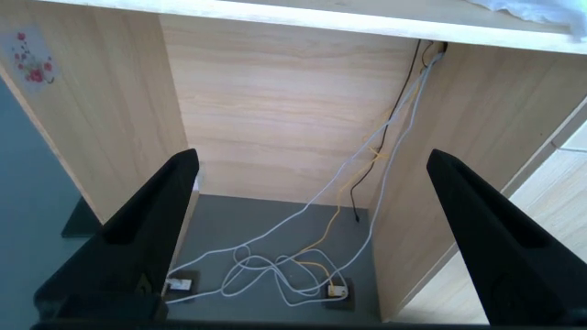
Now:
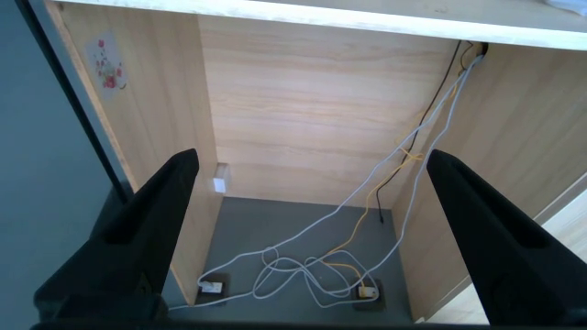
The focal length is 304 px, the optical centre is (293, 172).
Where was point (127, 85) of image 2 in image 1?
[60, 80]
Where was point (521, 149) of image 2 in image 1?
[471, 147]
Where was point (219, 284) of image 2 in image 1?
[188, 281]
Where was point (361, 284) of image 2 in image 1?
[330, 283]
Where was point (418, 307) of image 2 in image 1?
[386, 306]
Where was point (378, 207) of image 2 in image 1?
[352, 206]
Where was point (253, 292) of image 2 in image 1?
[221, 290]
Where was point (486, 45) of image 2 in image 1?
[446, 44]
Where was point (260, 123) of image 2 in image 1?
[230, 120]
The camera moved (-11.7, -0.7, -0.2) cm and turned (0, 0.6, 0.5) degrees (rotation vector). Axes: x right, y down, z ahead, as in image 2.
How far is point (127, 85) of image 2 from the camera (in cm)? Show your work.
In image 1: (60, 80)
Lens distortion: small
Corrected for the turn = (60, 80) rotated by (0, -0.6, -0.5) degrees = (54, 81)
Disparity in x = 54 - 127 = -73 px
Pixels from centre = 54 - 293 = -239 px
Depth = (focal length × move right - pixels from centre × move ahead) / disparity = (304 × (-11.7) - (-239) × (-0.2)) / (-73) = (-3556.8 - 47.8) / (-73) = -3604.6 / (-73) = 49.4 cm
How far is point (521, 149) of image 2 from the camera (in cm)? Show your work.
In image 1: (471, 147)
Lens distortion: small
Corrected for the turn = (471, 147) rotated by (0, -0.6, -0.5) degrees = (467, 146)
Disparity in x = 467 - 521 = -54 px
Pixels from centre = 467 - 293 = 174 px
Depth = (focal length × move right - pixels from centre × move ahead) / disparity = (304 × (-11.7) - 174 × (-0.2)) / (-54) = (-3556.8 - (-34.8)) / (-54) = -3522 / (-54) = 65.2 cm
